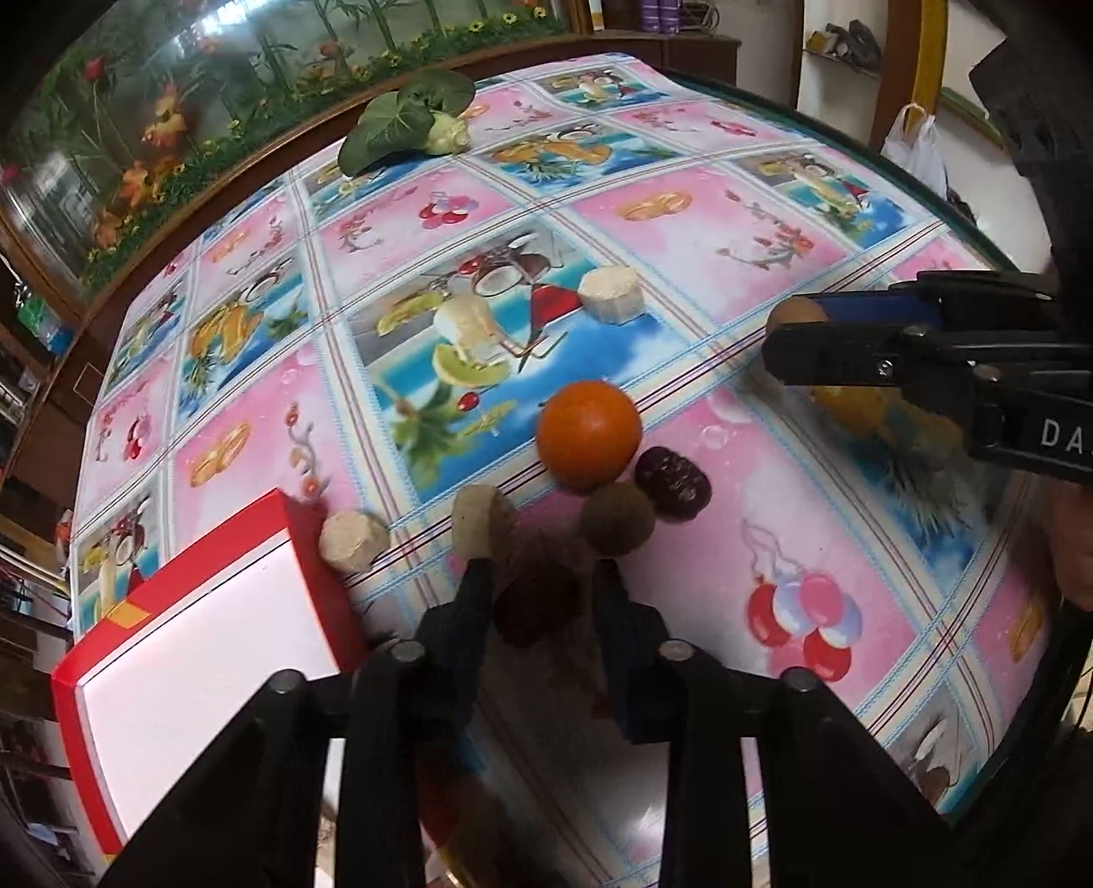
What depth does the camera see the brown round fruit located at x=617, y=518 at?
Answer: It's roughly 11.8 cm from the lens.
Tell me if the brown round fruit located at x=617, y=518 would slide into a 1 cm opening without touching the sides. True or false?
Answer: false
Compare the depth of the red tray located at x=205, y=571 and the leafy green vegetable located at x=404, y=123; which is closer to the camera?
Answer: The red tray, by the look of it.
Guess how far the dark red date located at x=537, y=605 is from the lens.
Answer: It's 12.2 cm away.
